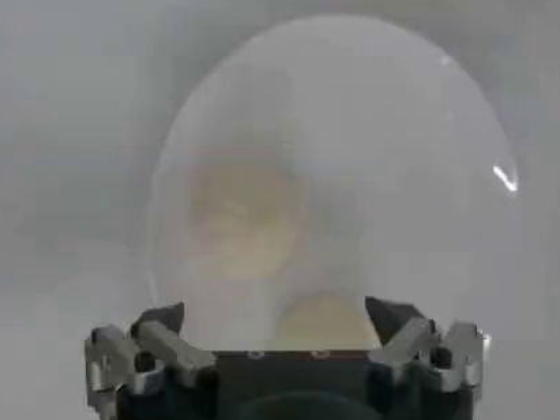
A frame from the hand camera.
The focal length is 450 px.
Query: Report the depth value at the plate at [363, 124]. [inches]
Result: Approximately 14.0in.
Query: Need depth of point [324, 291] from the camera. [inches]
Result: Point [324, 291] sits about 13.9in away.
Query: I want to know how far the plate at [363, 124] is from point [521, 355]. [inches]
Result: Best guess: 10.5in.
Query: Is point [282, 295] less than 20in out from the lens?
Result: Yes
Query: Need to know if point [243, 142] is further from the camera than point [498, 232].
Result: No
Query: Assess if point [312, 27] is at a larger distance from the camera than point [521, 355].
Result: No
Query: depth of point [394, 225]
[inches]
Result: Roughly 14.7in.
